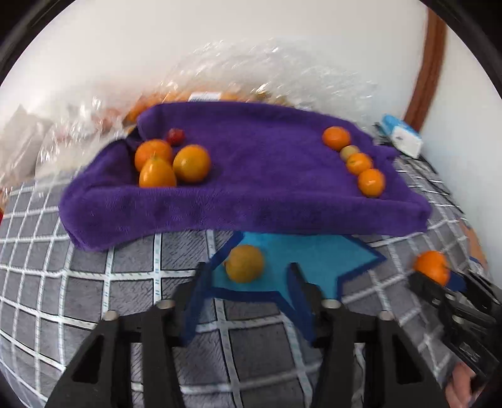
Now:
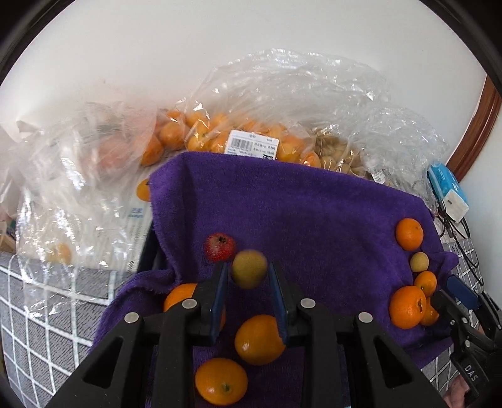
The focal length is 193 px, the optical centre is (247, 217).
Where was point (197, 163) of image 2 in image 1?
[168, 106]
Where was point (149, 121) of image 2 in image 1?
[139, 92]
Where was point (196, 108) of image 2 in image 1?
[167, 84]
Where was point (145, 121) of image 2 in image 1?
[136, 93]
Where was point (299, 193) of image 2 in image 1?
[236, 118]
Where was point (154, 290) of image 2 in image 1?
[132, 148]
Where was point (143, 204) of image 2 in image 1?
hidden
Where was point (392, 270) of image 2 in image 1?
[322, 159]
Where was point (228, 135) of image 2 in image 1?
[189, 96]
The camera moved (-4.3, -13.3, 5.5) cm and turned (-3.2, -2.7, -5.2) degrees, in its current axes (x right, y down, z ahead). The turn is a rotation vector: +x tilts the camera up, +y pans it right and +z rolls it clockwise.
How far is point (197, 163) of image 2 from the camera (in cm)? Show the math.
Match in image 1: (168, 106)
Lens distortion: too large to triangulate
Depth ≈ 16.9 cm
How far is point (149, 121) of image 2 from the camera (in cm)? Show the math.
Match in image 1: (139, 92)
Lens distortion: too large to triangulate
Depth ≈ 17.9 cm
